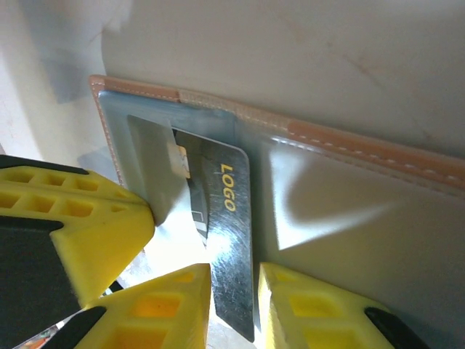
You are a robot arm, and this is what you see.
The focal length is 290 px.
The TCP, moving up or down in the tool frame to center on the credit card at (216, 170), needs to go 37 millimeters up.
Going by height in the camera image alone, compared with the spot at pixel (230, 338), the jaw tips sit higher.
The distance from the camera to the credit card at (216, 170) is 80 millimeters.
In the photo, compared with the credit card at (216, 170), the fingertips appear lower.
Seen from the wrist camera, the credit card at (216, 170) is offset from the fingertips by 5 millimeters to the left.
